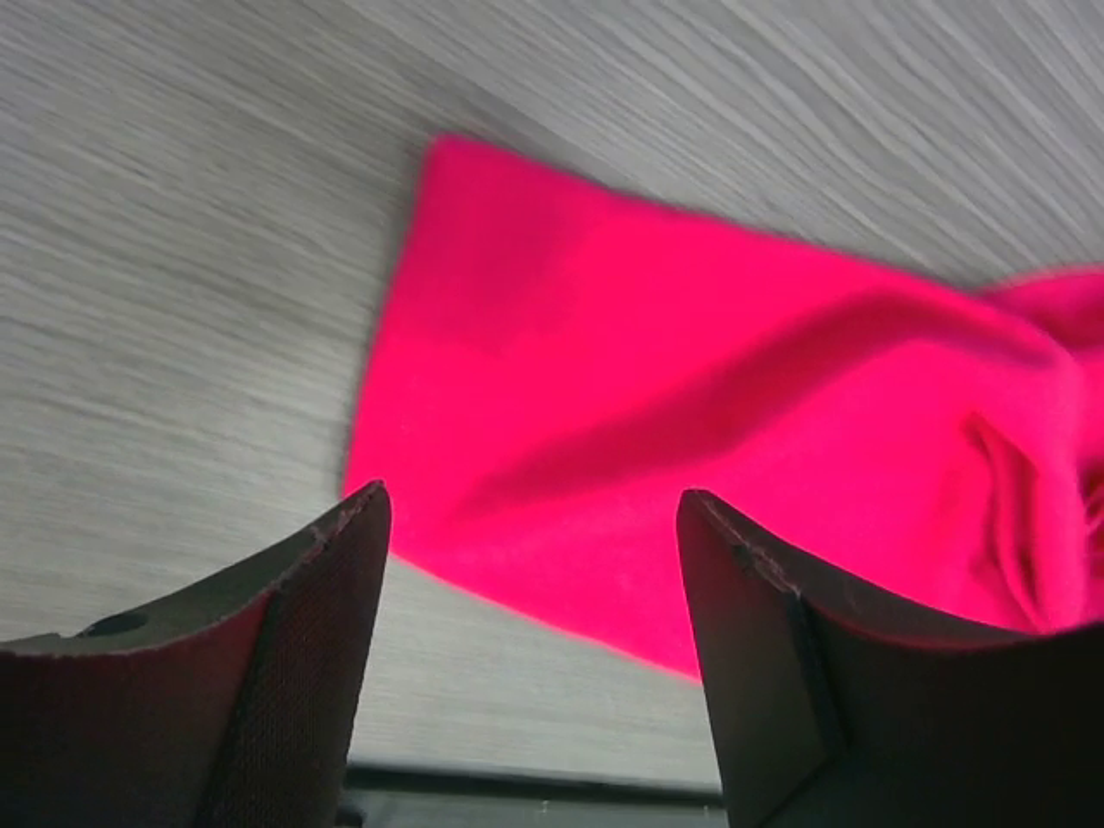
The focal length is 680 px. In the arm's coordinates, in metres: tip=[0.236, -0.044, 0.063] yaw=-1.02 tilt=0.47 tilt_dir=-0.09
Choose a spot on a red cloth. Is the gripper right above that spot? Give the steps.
Red cloth: at (595, 352)
Spot straight below the gripper: (485, 394)
Error right in the picture ~ 0.034 m
Error up in the picture ~ 0.009 m
Picture right, in the arm's axes = (cos(yaw), sin(yaw)) = (cos(-1.02), sin(-1.02)) = (0.523, -0.852)
Picture up, in the arm's axes = (-sin(yaw), cos(yaw)) = (0.852, 0.523)
Move = error right * picture right + error up * picture up = 0.034 * (0.523, -0.852) + 0.009 * (0.852, 0.523) = (0.025, -0.024) m
Target = tip + move = (0.236, -0.044) + (0.025, -0.024) = (0.261, -0.068) m
Distance to move = sqrt(0.025**2 + (-0.024)**2) = 0.035 m
Lined up (within 0.02 m)? 0.035 >= 0.02, so no
